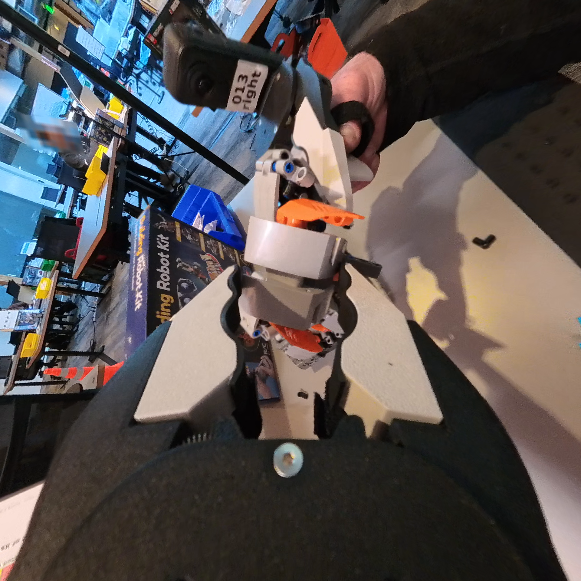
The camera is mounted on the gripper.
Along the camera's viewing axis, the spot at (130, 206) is 2879 millimeters out.
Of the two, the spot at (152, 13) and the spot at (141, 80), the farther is the spot at (141, 80).
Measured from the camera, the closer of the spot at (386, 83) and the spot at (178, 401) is the spot at (178, 401).
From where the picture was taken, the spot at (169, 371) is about 72 millimeters away.
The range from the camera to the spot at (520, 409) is 235 millimeters.
